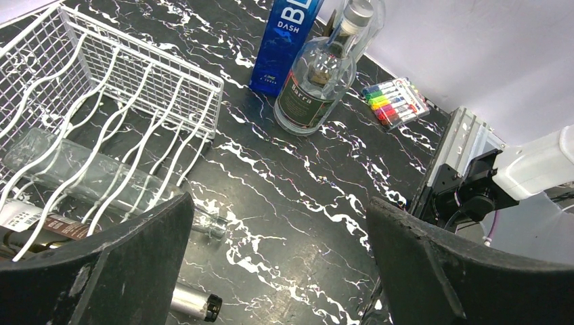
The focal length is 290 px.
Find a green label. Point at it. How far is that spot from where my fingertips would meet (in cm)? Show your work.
Where the fingertips would meet: at (277, 200), depth ≈ 14.9 cm
Green label: at (304, 108), depth ≈ 44.9 cm
Forward = object depth - fingertip depth = 44.9 - 14.9 = 30.0 cm
Right of the fingertips ≈ 3.7 cm
Down from the fingertips ≈ -10.5 cm
Straight-line distance = sqrt(forward^2 + right^2 + down^2) = sqrt(30.0^2 + 3.7^2 + (-10.5)^2) = 32.0 cm
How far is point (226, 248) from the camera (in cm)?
41.1
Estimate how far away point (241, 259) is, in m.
0.411
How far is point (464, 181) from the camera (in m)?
0.460
